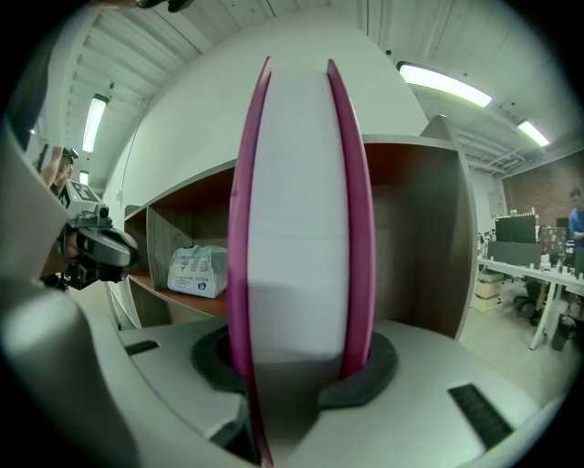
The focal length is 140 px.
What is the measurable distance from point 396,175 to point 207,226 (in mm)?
434

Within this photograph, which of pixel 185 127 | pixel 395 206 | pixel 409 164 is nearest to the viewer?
pixel 409 164

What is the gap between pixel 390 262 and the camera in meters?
0.221

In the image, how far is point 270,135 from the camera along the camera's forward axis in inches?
2.50

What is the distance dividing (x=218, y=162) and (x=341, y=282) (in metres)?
0.412

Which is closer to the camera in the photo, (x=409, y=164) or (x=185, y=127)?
(x=409, y=164)

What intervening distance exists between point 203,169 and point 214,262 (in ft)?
0.933

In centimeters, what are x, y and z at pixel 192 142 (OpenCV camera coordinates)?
(-35.0, -32.6, 36.3)

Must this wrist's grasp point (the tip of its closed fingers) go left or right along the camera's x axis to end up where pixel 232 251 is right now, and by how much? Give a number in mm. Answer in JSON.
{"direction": "left", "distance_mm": 19}

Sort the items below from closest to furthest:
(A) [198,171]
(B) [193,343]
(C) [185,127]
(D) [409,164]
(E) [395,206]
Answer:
(B) [193,343] < (D) [409,164] < (E) [395,206] < (A) [198,171] < (C) [185,127]

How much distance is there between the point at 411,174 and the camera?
0.521 feet

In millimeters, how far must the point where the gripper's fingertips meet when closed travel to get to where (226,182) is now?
189

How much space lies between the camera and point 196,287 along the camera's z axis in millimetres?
230

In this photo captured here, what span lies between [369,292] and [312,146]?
71mm

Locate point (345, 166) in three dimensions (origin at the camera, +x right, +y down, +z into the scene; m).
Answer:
(0.025, -0.033, 0.060)

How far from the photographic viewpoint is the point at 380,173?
17.6 cm

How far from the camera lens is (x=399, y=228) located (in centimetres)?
21.5

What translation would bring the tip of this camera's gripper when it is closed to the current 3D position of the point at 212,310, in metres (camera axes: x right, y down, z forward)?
(-0.127, 0.070, 0.085)

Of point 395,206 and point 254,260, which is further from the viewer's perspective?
point 395,206

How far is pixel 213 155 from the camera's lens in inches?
12.91

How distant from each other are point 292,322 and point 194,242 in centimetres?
42.5

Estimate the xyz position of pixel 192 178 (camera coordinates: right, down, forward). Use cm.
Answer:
(-15.9, -8.9, 17.9)

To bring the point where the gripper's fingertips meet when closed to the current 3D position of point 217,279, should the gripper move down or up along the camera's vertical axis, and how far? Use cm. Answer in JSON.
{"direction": "down", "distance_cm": 3.3}

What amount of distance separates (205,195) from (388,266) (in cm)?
37.5

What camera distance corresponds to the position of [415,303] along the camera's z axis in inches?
7.61

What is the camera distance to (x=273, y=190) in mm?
60
